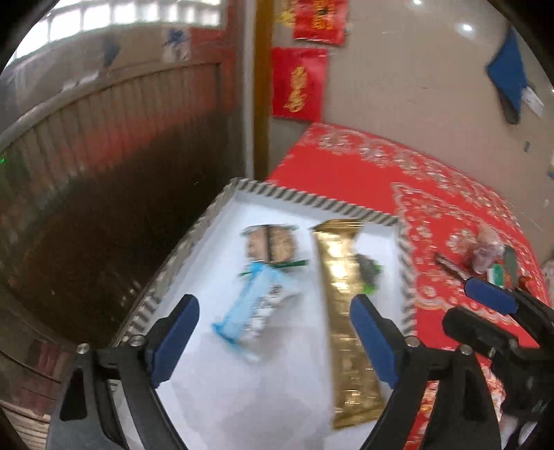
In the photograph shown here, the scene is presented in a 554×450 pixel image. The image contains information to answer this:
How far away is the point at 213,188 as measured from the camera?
23.35 inches

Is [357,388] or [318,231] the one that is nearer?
[357,388]

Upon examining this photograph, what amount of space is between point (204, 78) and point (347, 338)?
53.6 centimetres

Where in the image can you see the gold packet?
[346,312]

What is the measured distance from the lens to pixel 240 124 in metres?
0.61

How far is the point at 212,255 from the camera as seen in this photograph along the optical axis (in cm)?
22.6

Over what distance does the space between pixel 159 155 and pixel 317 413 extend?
45.1cm

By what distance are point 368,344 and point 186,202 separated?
0.50 meters

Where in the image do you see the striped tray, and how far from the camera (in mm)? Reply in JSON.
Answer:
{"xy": [305, 199], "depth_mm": 257}

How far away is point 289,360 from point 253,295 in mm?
64

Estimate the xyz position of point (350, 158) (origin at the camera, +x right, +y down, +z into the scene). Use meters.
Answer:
(0.169, -0.174, 0.421)

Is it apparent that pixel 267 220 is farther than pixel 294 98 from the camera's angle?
No

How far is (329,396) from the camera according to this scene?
0.13 m

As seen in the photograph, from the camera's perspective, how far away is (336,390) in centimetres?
12.7

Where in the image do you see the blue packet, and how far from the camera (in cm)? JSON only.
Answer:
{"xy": [256, 305], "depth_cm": 16.2}

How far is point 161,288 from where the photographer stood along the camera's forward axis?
0.538 ft

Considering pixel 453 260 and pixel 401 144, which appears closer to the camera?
pixel 453 260

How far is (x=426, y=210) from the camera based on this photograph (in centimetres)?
31.6

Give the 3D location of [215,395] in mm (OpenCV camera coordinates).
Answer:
(-46, 126, 131)

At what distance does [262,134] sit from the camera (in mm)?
682
